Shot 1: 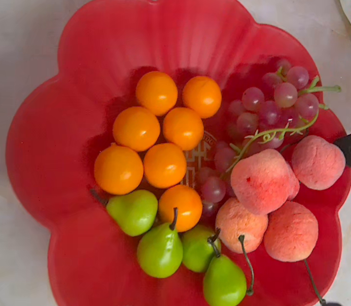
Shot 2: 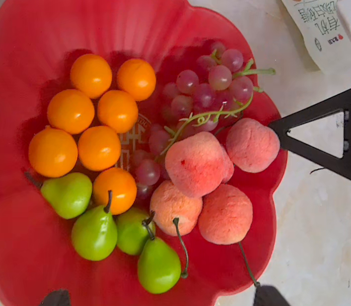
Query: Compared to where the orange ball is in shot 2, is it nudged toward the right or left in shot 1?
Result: right
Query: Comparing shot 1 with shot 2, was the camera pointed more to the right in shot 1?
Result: no
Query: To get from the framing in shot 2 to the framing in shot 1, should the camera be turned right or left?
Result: left
